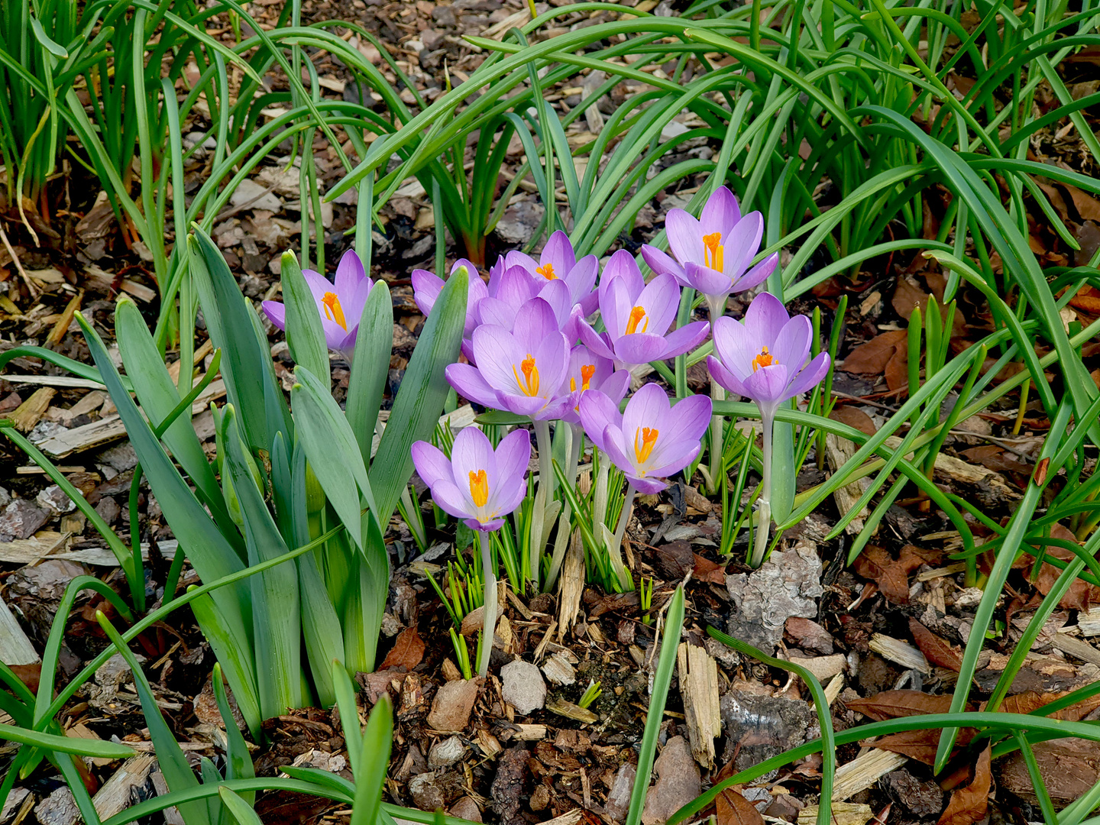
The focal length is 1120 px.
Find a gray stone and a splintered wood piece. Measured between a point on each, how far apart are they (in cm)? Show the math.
Gray stone: at (774, 595), depth: about 43.0 cm
Splintered wood piece: at (700, 700), depth: about 39.9 cm
Gap across the image: about 4.6 cm
Depth gap = 43.0 - 39.9 = 3.1 cm
Distance = sqrt(gap across the image^2 + depth gap^2) = sqrt(4.6^2 + 3.1^2) = 5.5 cm
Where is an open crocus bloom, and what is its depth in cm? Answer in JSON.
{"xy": [638, 316], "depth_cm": 36.4}
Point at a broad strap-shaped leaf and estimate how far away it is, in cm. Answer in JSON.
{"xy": [266, 587], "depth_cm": 35.2}
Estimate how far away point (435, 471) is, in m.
0.346
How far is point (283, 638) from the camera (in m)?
0.366
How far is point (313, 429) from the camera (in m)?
0.324
